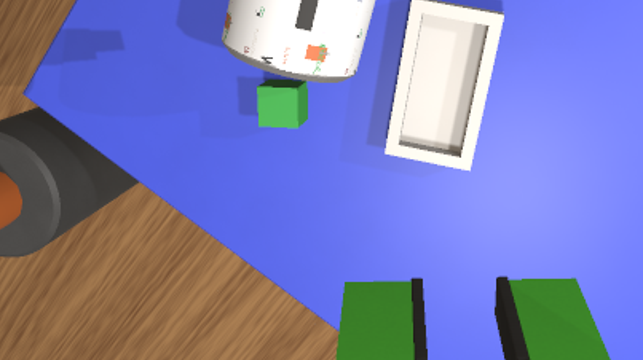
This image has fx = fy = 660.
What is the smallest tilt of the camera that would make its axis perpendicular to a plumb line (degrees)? 67
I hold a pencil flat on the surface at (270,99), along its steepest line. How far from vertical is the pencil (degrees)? 90
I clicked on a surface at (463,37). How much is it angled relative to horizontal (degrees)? 0
